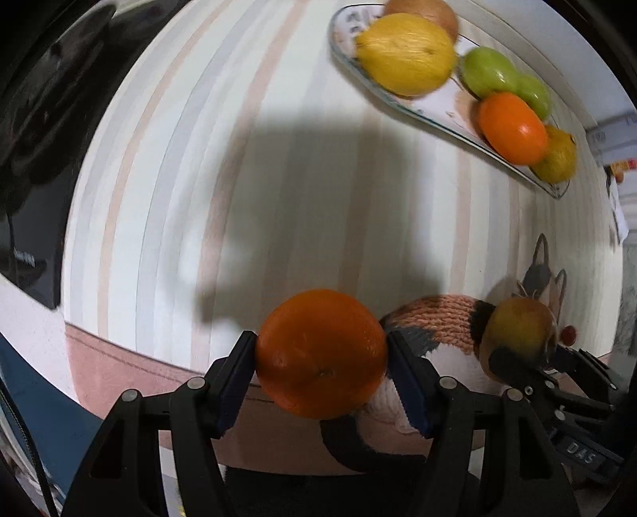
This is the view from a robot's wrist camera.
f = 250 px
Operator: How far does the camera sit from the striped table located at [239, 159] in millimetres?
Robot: Around 136 mm
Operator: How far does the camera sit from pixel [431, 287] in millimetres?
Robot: Around 154 mm
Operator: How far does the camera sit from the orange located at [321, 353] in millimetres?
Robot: Around 91 mm
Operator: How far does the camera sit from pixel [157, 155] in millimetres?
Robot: Around 128 mm
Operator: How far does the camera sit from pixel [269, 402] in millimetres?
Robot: Around 144 mm
